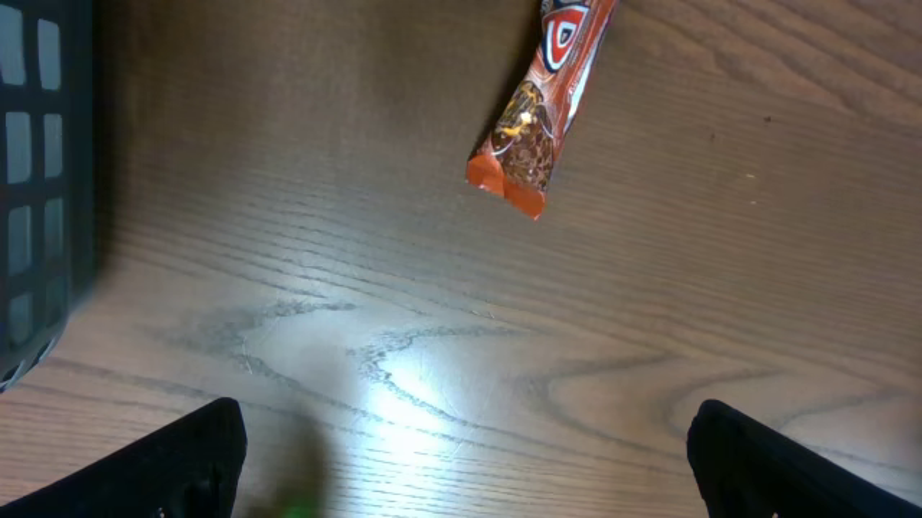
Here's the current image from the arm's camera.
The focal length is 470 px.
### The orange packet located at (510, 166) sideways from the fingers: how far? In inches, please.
right by 1.0

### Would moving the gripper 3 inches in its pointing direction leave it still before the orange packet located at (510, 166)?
yes

